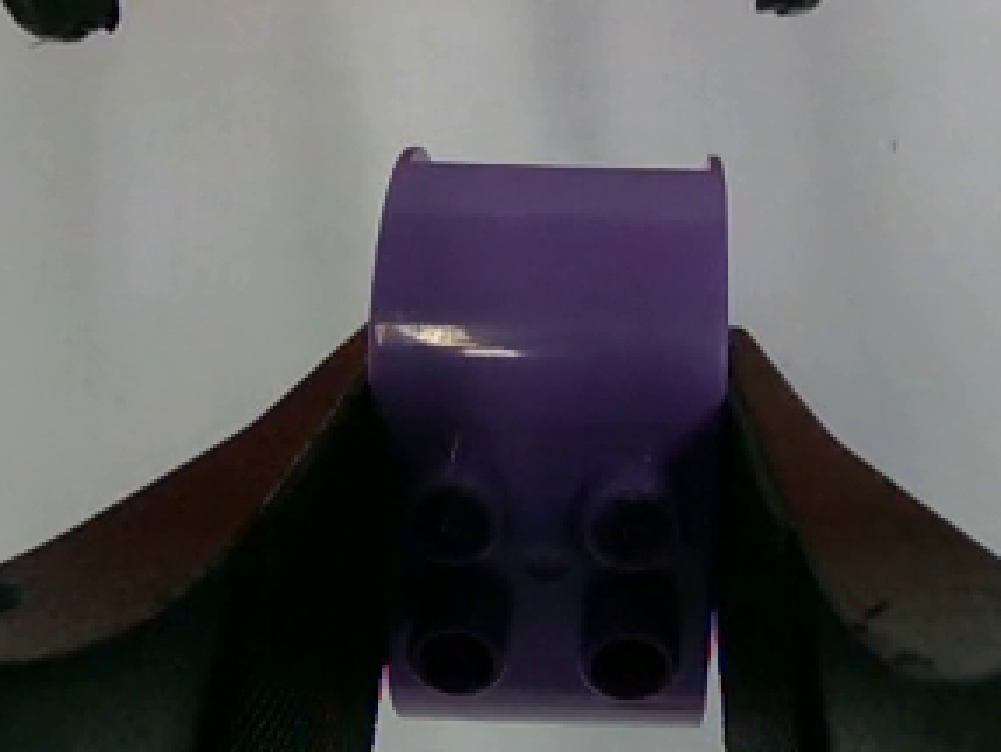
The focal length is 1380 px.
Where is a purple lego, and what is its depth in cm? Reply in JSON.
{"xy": [551, 302], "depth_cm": 12.2}
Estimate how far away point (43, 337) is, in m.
0.397
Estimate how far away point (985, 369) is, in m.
0.381
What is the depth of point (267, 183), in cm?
41.2
